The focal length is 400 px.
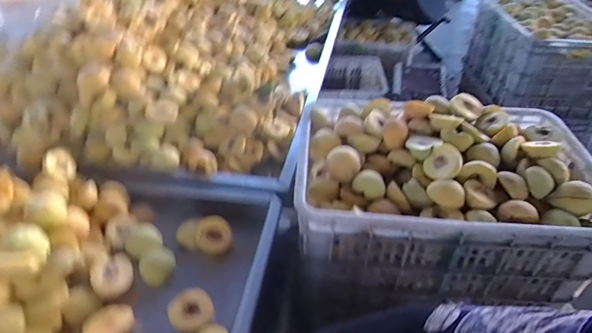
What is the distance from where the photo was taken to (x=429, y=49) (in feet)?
7.480

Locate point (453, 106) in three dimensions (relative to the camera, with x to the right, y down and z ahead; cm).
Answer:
(31.8, -12.1, 80.0)

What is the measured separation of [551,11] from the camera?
123.0cm

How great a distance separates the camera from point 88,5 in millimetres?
1049

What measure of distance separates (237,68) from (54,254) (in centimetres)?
65.5

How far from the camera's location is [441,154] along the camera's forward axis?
27.41 inches

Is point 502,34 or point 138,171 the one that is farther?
point 502,34

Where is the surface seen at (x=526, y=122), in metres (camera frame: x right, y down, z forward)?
(0.476, -0.091, 0.819)

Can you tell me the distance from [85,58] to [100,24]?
12.0 cm

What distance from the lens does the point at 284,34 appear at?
5.112ft

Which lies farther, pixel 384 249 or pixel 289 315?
pixel 289 315

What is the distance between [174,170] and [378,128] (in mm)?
431

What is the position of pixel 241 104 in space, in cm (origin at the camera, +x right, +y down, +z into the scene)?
(-12.9, -14.6, 95.0)

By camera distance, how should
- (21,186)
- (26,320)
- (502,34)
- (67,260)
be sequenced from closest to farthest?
(26,320), (67,260), (21,186), (502,34)

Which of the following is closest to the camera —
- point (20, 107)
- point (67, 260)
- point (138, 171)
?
point (67, 260)

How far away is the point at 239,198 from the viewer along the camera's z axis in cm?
78.1

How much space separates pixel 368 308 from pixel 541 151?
414 mm

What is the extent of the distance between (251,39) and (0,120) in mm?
750

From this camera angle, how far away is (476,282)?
0.675 metres

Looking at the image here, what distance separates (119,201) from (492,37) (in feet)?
4.087

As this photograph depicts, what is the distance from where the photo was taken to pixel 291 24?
162.8cm

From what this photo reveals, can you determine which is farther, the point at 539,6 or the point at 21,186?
the point at 539,6

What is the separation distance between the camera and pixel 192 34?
1320 millimetres
